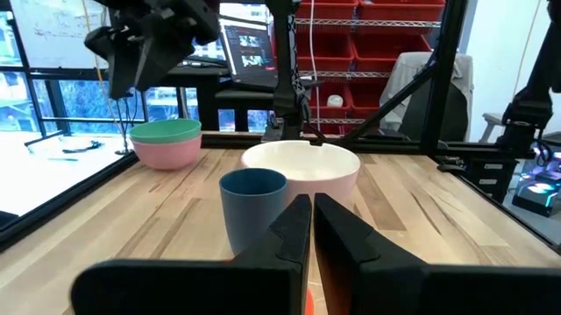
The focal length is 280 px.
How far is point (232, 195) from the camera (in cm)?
29.8
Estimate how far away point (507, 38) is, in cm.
243.8
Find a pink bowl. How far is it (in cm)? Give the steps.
Position in the image: (162, 157)
Endpoints: (138, 156), (199, 151)
Size in the image = sqrt((199 - 138)^2 + (156 - 151)^2) = 61 px
Real size: about 12.5 cm
Distance from the camera = focal length * real size / size in the image = 280 * 12.5 / 61 = 57.4 cm
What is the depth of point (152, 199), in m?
0.49
